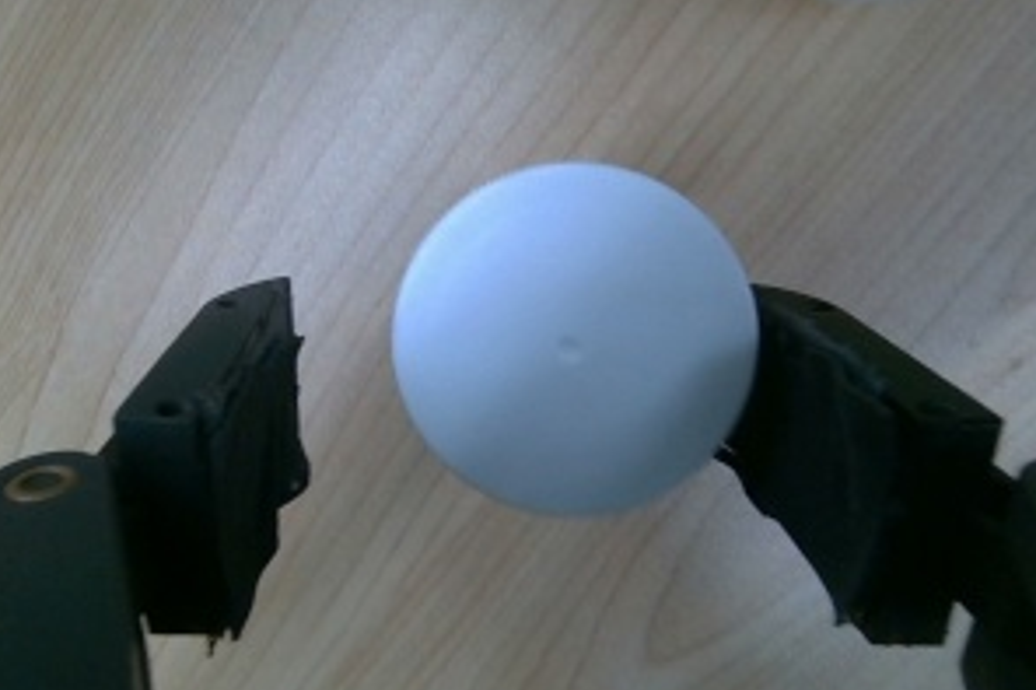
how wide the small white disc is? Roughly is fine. The small white disc: about 40 millimetres.
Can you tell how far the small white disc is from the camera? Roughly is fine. Its depth is about 84 millimetres.
